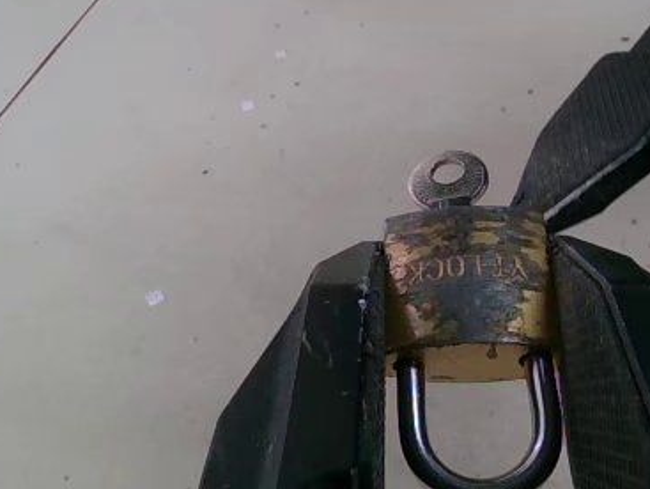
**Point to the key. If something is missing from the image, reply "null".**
(448, 178)

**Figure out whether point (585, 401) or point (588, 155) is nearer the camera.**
Comparing how far point (588, 155) and point (585, 401) are from the camera, the nearer is point (585, 401).

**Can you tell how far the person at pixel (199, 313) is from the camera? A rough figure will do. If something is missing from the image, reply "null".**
null

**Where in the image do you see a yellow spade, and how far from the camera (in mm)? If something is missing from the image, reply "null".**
null

